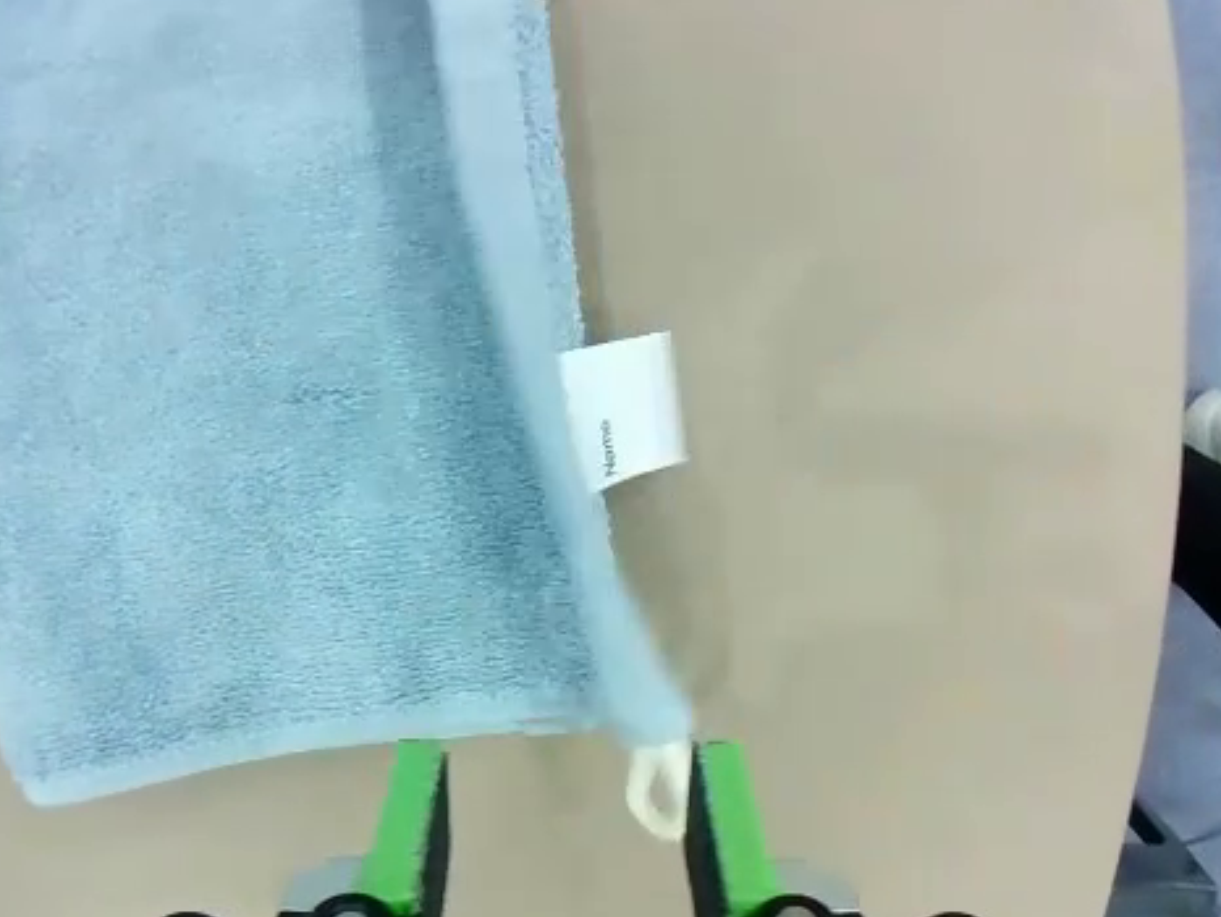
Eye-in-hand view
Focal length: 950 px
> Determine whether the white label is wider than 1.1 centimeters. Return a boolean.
true
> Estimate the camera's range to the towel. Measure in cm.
20.3 centimeters
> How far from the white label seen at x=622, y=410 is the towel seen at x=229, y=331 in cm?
9.2 centimeters
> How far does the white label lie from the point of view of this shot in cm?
21.5 centimeters
